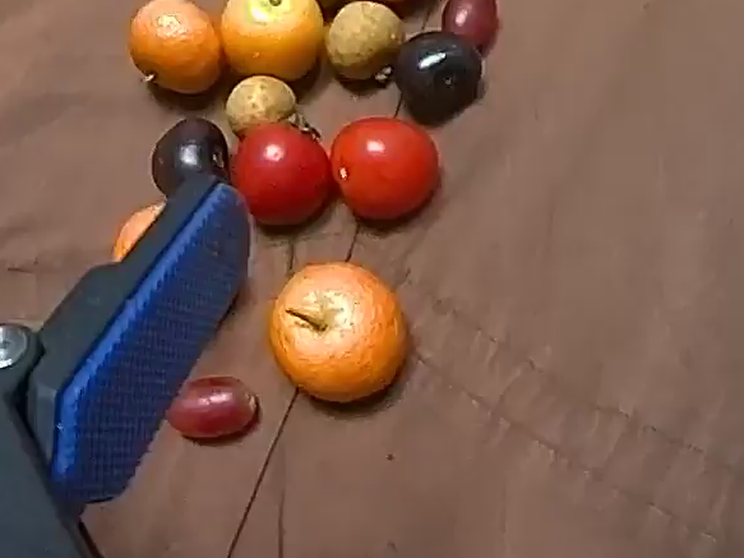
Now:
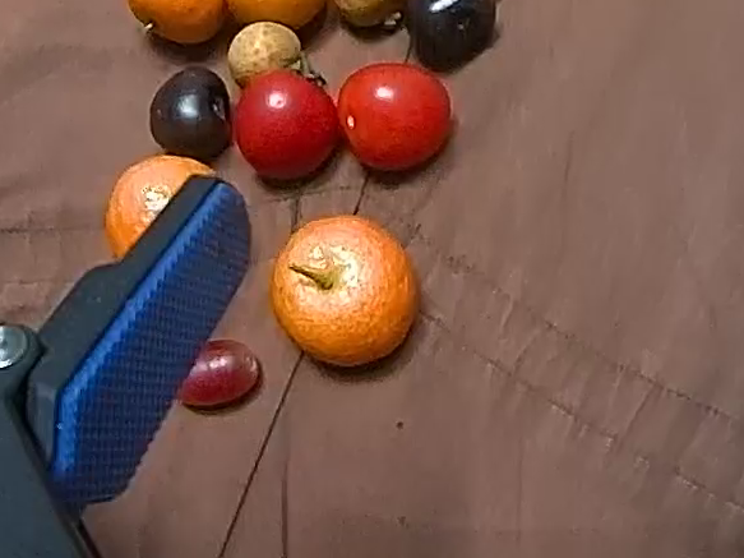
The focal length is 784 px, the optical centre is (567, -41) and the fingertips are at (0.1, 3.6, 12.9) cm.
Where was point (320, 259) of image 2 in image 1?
[315, 303]
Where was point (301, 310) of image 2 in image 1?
[297, 349]
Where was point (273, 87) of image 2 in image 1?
[270, 139]
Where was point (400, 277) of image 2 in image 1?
[390, 320]
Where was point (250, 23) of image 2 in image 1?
[248, 77]
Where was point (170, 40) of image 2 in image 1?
[171, 90]
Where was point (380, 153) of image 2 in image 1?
[372, 203]
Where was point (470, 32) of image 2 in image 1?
[457, 87]
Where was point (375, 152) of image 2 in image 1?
[367, 202]
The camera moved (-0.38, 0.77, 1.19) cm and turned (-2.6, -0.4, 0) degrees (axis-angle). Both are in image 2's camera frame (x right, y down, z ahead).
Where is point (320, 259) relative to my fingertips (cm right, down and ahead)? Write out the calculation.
In image 1: (315, 303)
Lens distortion: too large to triangulate
Depth by eye ≈ 17.7 cm
Right of the camera ≈ -6.1 cm
Down from the camera ≈ 7.4 cm
Offset = (right, down, depth) - fingertips = (-6.1, 7.4, 17.7) - (0.1, 3.6, 12.9) = (-6.2, 3.8, 4.8) cm
Between the fingers? no
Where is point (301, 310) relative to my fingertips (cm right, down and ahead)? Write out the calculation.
In image 1: (297, 349)
Lens distortion: too large to triangulate
Depth by eye ≈ 17.0 cm
Right of the camera ≈ -6.5 cm
Down from the camera ≈ 8.6 cm
Offset = (right, down, depth) - fingertips = (-6.5, 8.6, 17.0) - (0.1, 3.6, 12.9) = (-6.6, 5.0, 4.1) cm
Between the fingers? no
